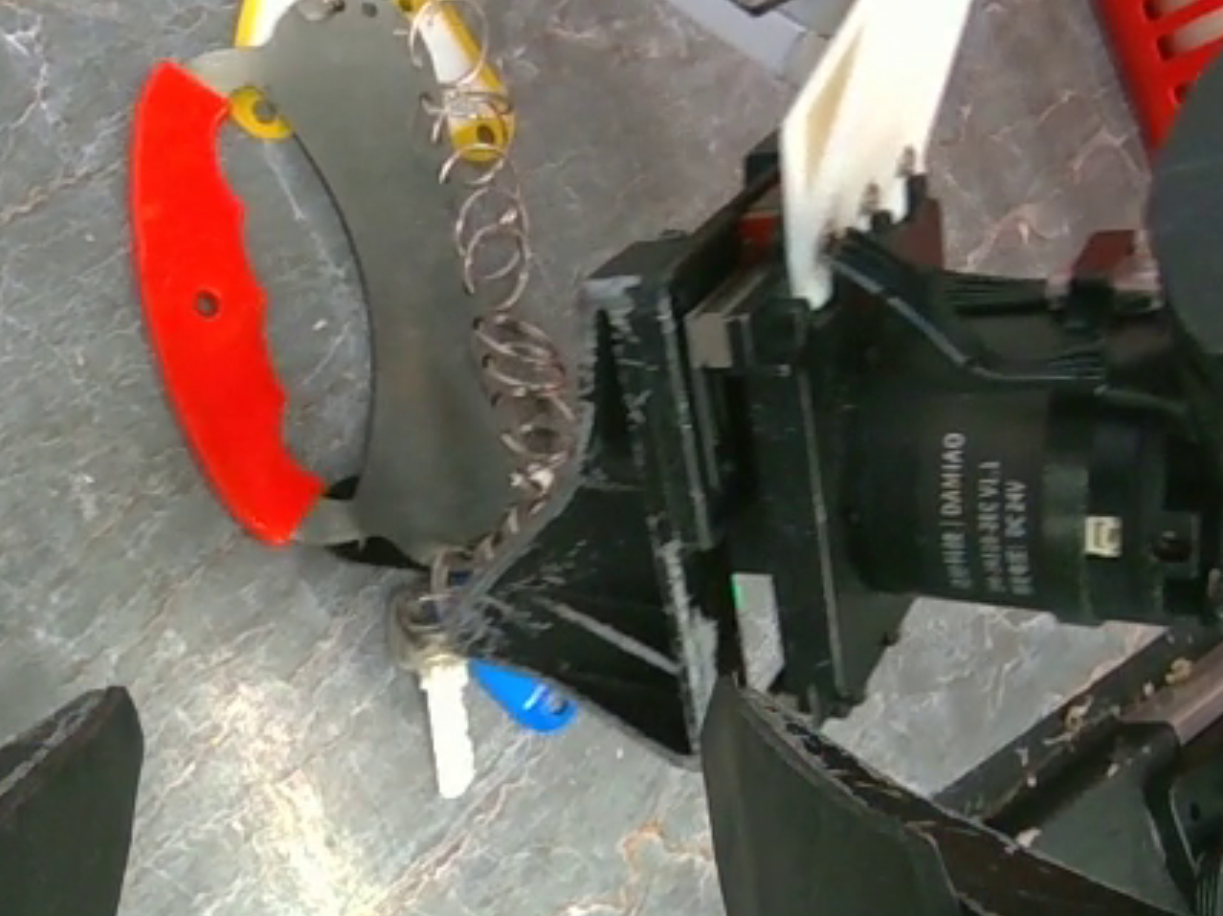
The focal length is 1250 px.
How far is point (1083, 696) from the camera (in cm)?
42.4
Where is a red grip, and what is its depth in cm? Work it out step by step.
Position in the image: (199, 291)
Edges: (153, 72), (268, 541)
Apparent size = sqrt((268 - 153)**2 + (541 - 72)**2) = 483 px
True size ~ 11.6 cm
Distance from the camera = focal length * true size / apparent size = 1250 * 11.6 / 483 = 30.0 cm
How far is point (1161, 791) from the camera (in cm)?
42.0
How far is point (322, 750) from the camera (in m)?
0.30
